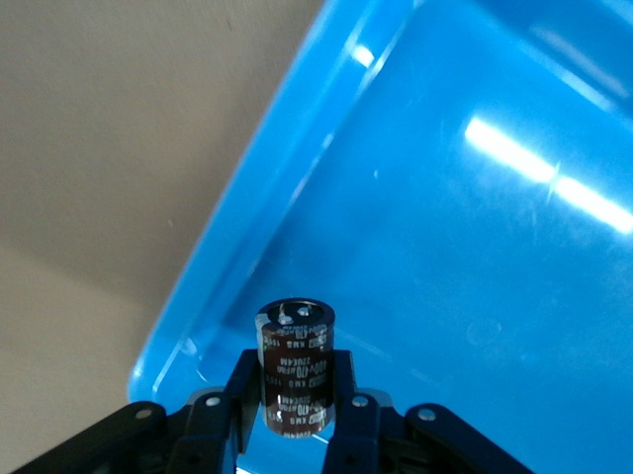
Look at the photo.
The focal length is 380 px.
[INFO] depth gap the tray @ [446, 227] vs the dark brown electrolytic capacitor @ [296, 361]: 0.031 m
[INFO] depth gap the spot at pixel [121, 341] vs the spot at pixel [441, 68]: 0.061 m
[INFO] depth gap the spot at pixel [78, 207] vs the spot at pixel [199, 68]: 0.026 m
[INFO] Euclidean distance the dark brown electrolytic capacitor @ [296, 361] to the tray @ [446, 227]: 0.086 m
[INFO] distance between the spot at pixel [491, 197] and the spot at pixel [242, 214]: 0.103 m
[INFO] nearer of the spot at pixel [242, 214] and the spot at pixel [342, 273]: the spot at pixel [242, 214]
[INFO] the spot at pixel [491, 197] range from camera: 0.161 m
